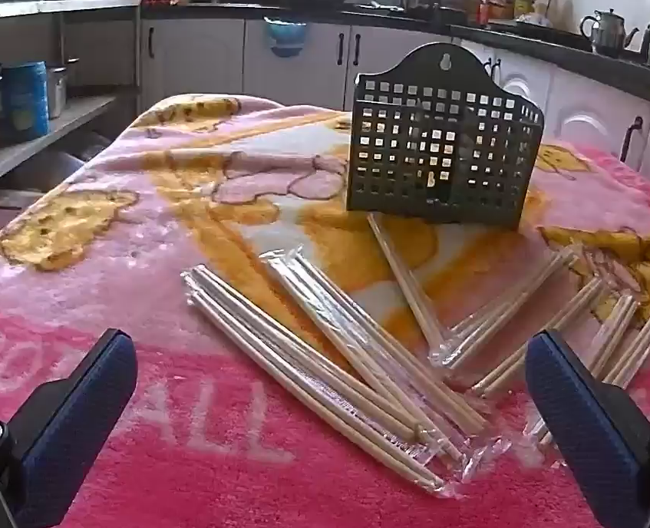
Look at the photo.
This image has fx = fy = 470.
From the viewpoint of this photo, point [293, 353] is 268 mm away.
In terms of distance to the camera, between point [232, 267] and point [542, 149] the larger belongs to point [542, 149].
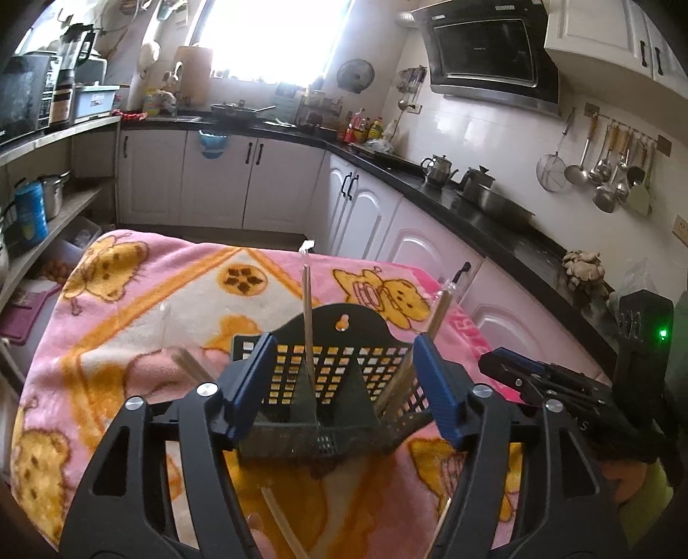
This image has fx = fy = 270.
From the viewpoint of this photo, point [514, 447] is 275 mm away.
In terms of distance to the camera, between point [386, 144] and point [161, 238] the larger belongs to point [386, 144].
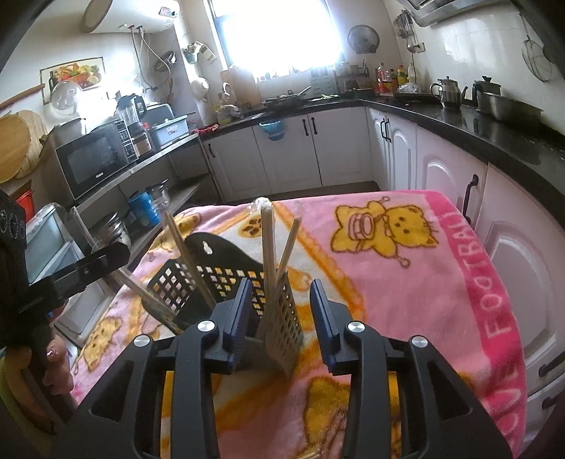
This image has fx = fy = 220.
From the viewpoint of this photo, point [301, 370] is 220 mm away.
In terms of distance to the camera, between point [369, 278] and point [263, 113] the larger belongs to point [263, 113].
